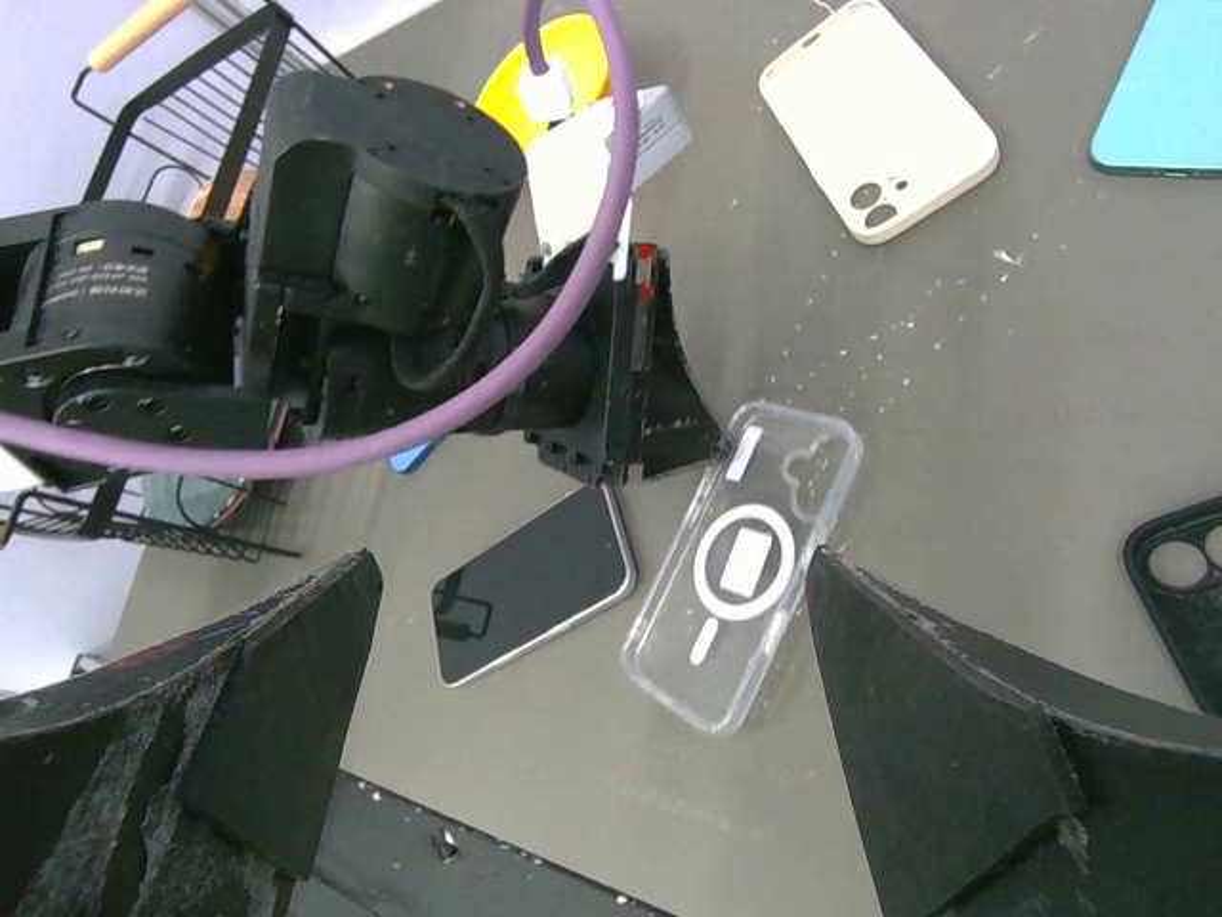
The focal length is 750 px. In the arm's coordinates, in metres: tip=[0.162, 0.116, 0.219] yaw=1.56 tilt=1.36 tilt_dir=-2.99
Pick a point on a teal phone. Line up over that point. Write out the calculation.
Teal phone: at (1159, 128)
Spot straight below the gripper: (896, 690)
Error right in the picture ≈ 0.146 m
Error up in the picture ≈ 0.214 m
Picture right, in the arm's axes = (cos(yaw), sin(yaw)) = (cos(1.56), sin(1.56)) = (0.011, 1.000)
Picture up, in the arm's axes = (-sin(yaw), cos(yaw)) = (-1.000, 0.011)
Move = error right * picture right + error up * picture up = 0.146 * (0.011, 1.000) + 0.214 * (-1.000, 0.011) = (-0.212, 0.148) m
Target = tip + move = (0.162, 0.116) + (-0.212, 0.148) = (-0.050, 0.264) m
Length of the move = sqrt((-0.212)^2 + 0.148^2) = 0.259 m
Already lined up (within 0.02 m)? 0.259 >= 0.02, so no
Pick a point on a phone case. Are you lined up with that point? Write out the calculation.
Phone case: at (722, 600)
Spot straight below the gripper: (896, 690)
Error right in the picture ≈ -0.077 m
Error up in the picture ≈ 0.049 m
Picture right, in the arm's axes = (cos(yaw), sin(yaw)) = (cos(1.56), sin(1.56)) = (0.011, 1.000)
Picture up, in the arm's axes = (-sin(yaw), cos(yaw)) = (-1.000, 0.011)
Move = error right * picture right + error up * picture up = -0.077 * (0.011, 1.000) + 0.049 * (-1.000, 0.011) = (-0.050, -0.076) m
Target = tip + move = (0.162, 0.116) + (-0.050, -0.076) = (0.112, 0.040) m
Length of the move = sqrt((-0.050)^2 + (-0.076)^2) = 0.091 m
Lined up (within 0.02 m)? 0.091 >= 0.02, so no
